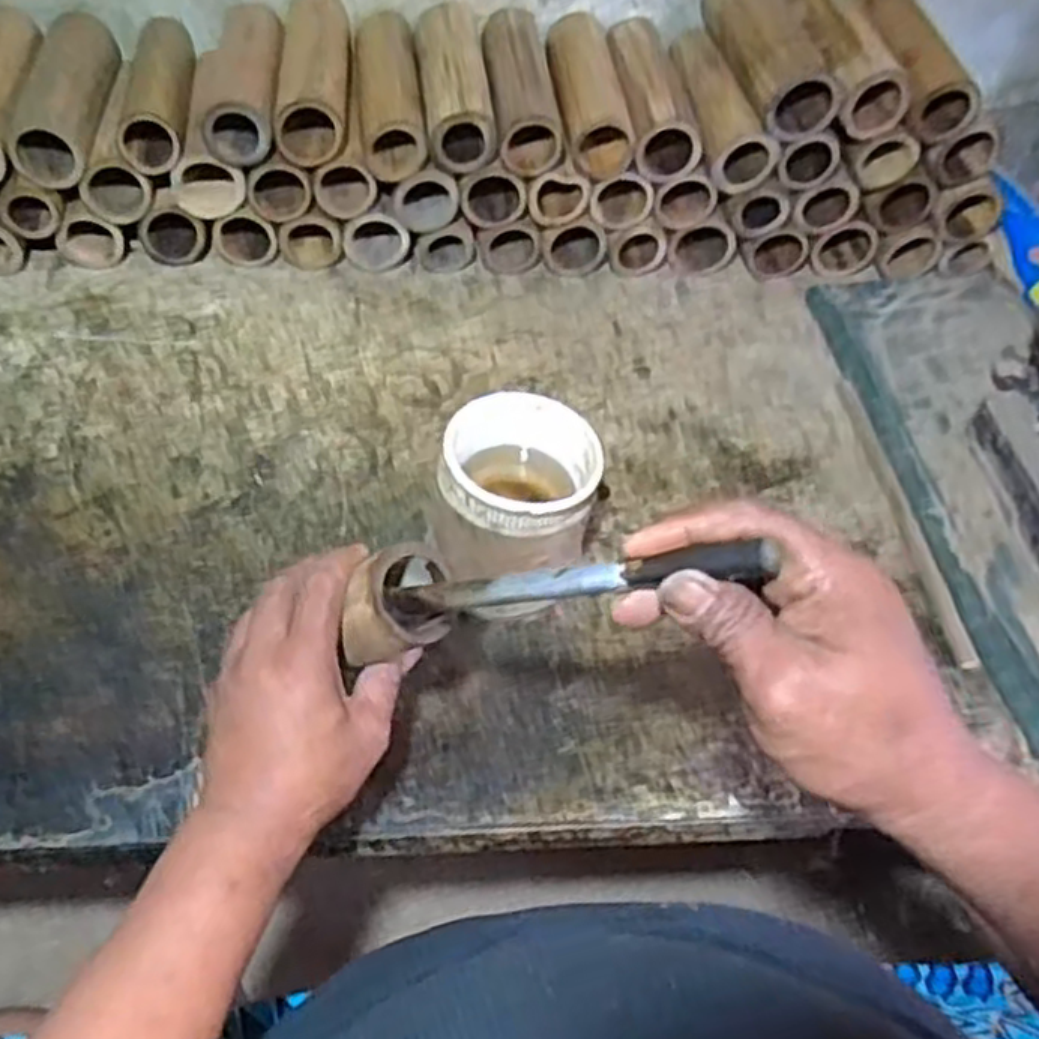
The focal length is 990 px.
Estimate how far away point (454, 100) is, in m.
0.80
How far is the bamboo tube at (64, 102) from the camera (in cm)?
81.5
